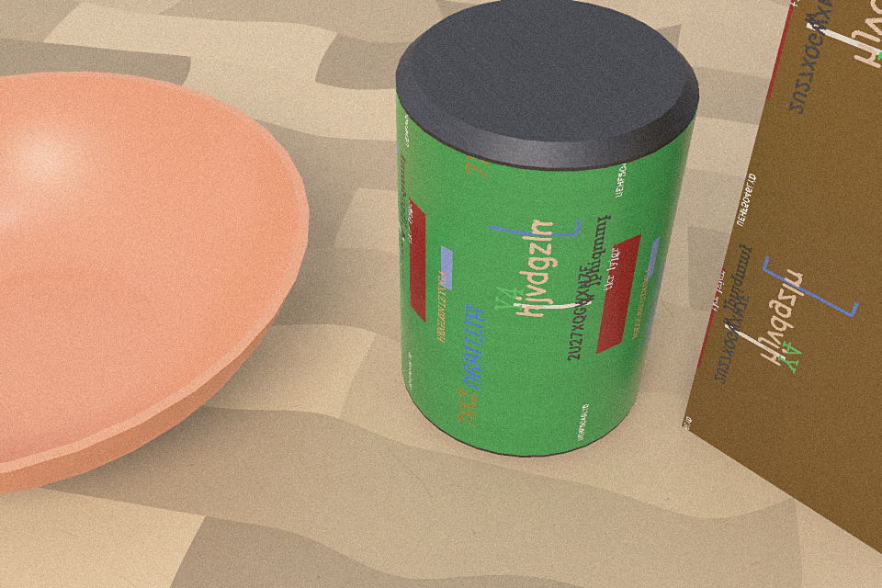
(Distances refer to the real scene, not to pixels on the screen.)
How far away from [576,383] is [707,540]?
56mm

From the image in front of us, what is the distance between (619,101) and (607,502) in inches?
4.53

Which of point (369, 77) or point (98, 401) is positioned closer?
point (98, 401)

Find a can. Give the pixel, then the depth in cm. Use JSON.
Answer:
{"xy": [536, 217], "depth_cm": 24.3}

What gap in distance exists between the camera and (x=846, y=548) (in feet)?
0.94

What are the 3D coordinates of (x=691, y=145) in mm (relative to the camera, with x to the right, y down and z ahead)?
(100, -59, 422)

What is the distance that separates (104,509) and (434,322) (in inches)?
4.15

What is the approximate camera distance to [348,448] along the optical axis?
31.0cm

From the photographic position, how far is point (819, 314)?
0.848 feet

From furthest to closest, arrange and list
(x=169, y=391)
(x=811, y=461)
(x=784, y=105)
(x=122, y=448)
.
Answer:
(x=169, y=391)
(x=811, y=461)
(x=122, y=448)
(x=784, y=105)

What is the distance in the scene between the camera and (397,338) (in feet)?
1.12

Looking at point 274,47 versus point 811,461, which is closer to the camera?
point 811,461

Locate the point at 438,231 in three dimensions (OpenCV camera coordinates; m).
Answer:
(-0.001, -0.015, 0.259)

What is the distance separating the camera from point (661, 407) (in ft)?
1.06

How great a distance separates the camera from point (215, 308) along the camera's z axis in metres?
0.34

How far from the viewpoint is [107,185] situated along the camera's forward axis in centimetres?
37.0

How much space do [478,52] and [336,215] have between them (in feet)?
0.46

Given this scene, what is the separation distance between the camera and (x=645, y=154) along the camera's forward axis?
0.24m
